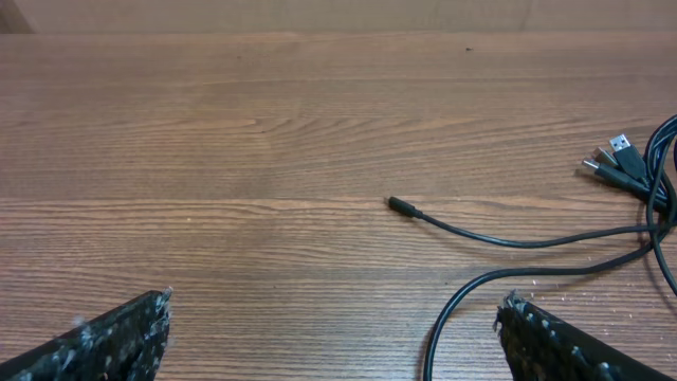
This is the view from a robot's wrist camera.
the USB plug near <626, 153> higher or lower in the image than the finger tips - higher
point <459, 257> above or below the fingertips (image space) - above
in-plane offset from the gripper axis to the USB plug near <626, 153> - 0.26 metres right, 0.03 metres down
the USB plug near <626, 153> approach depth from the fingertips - 0.22 metres
